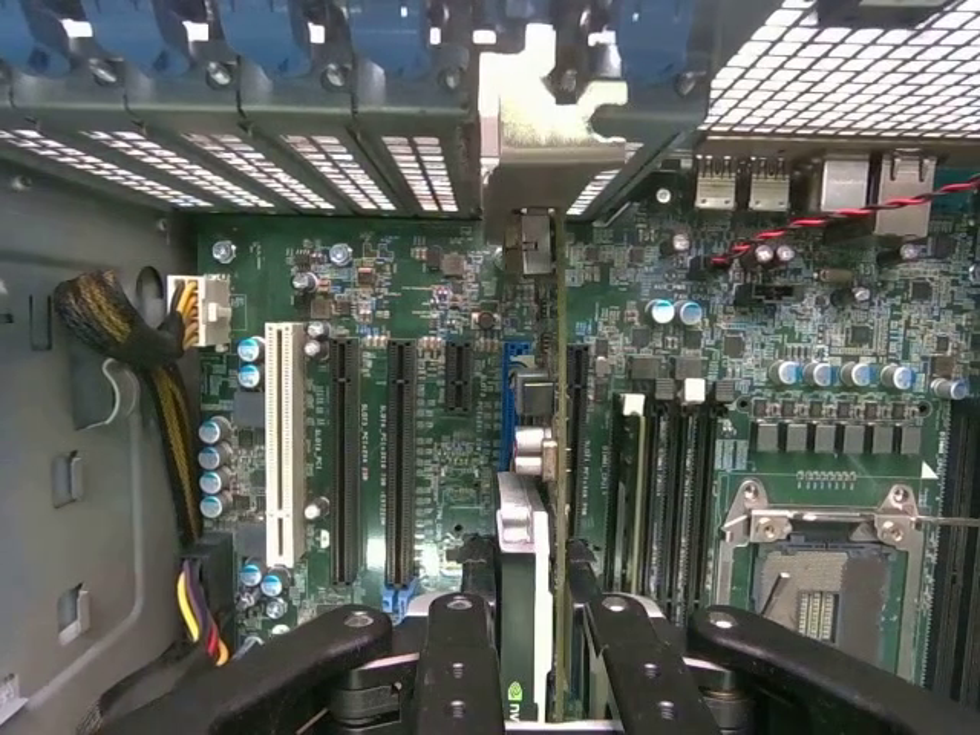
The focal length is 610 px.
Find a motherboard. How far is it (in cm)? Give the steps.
Location: (754, 405)
Opposite edges: (203, 391), (949, 437)
Size in pixels = sqrt((949 - 203)^2 + (437 - 391)^2) = 747 px
Actual size ≈ 27.6 cm
Depth = focal length * actual size / size in pixels = 610 * 27.6 / 747 = 22.5 cm
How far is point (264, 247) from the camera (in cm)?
21.6
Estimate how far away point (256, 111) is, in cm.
10.7
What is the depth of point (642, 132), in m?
0.113
